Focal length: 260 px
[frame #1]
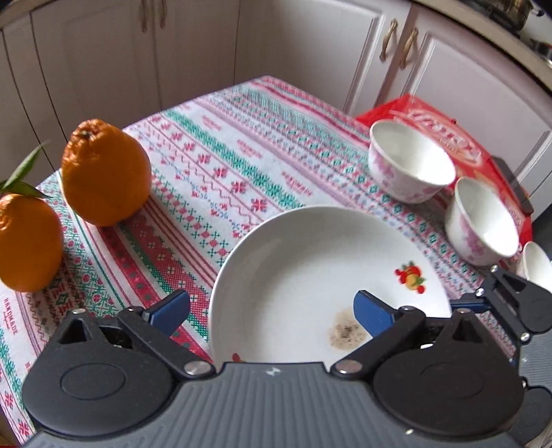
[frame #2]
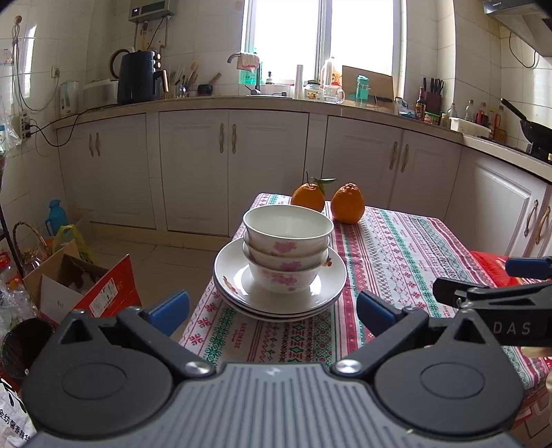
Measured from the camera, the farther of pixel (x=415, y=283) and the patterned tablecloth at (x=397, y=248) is the patterned tablecloth at (x=397, y=248).
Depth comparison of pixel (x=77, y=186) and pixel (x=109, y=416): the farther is pixel (x=77, y=186).
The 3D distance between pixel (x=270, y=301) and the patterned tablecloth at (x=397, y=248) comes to 34.1 centimetres.
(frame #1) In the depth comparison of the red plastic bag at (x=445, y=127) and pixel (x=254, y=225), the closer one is pixel (x=254, y=225).
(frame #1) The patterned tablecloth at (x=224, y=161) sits 26.6 centimetres from the camera.
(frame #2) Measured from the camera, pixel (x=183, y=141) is 118.5 centimetres away.
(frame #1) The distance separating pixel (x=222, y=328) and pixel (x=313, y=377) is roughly 10.0 centimetres.
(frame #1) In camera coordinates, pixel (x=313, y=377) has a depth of 5.6 centimetres.
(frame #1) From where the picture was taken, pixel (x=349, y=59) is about 64.8 centimetres away.
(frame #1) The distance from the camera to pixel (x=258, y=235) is 18.0 centimetres.
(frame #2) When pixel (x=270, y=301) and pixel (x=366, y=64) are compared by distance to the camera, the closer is pixel (x=270, y=301).
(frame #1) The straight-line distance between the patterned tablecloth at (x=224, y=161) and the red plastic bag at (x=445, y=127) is 50.7 centimetres.
